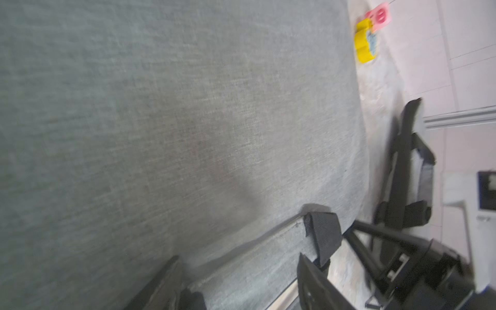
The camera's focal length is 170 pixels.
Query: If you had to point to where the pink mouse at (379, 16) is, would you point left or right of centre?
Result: right
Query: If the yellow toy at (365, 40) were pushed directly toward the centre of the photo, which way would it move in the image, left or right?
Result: left
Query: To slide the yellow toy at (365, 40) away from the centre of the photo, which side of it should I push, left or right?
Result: left
